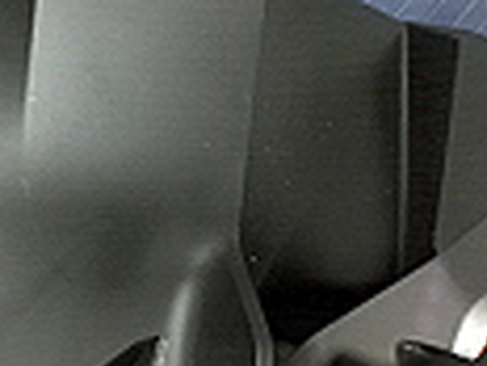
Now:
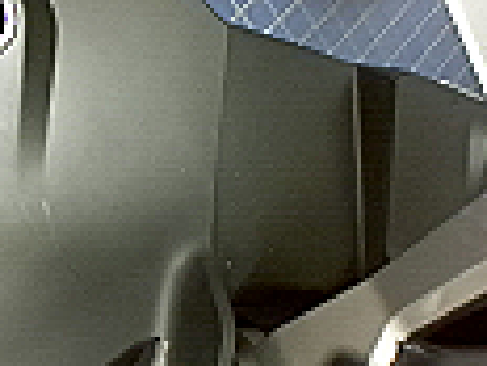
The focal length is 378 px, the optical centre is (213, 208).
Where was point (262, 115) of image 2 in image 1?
[297, 78]
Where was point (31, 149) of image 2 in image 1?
[7, 110]
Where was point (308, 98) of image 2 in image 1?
[350, 61]
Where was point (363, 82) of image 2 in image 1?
[413, 43]
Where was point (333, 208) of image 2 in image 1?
[374, 194]
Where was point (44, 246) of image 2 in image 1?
[22, 239]
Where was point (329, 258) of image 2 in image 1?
[367, 253]
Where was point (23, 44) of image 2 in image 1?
out of view
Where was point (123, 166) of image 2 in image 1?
[130, 134]
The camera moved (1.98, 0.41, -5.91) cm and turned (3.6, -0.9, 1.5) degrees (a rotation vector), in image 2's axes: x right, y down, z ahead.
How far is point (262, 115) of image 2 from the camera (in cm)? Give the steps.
In image 1: (297, 78)
Lens distortion: small
With the camera's turn undone = (297, 78) rotated by (-3.6, 0.9, -1.5) degrees = (298, 101)
Parallax in x = 298 - 262 = 36 px
Pixels from centre = 298 - 213 = 85 px
Depth = (focal length × move right - pixels from centre × move ahead) / parallax = (378 × 1.98 - 85 × (-5.91)) / 36 = (748.44 - (-502.35)) / 36 = 1250.79 / 36 = 34.7 cm
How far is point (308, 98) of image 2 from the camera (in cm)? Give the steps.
In image 1: (350, 61)
Lens distortion: small
With the camera's turn undone = (350, 61) rotated by (-3.6, 0.9, -1.5) degrees = (350, 83)
Parallax in x = 350 - 308 = 42 px
Pixels from centre = 350 - 213 = 137 px
Depth = (focal length × move right - pixels from centre × move ahead) / parallax = (378 × 1.98 - 137 × (-5.91)) / 42 = (748.44 - (-809.67)) / 42 = 1558.11 / 42 = 37.1 cm
